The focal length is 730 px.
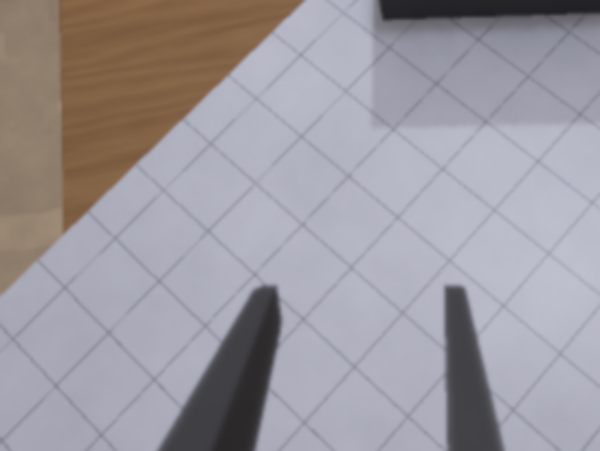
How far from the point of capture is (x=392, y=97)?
37.5cm

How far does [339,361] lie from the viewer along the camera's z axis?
34.0cm

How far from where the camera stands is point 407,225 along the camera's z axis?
353mm

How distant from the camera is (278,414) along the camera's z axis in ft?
1.11
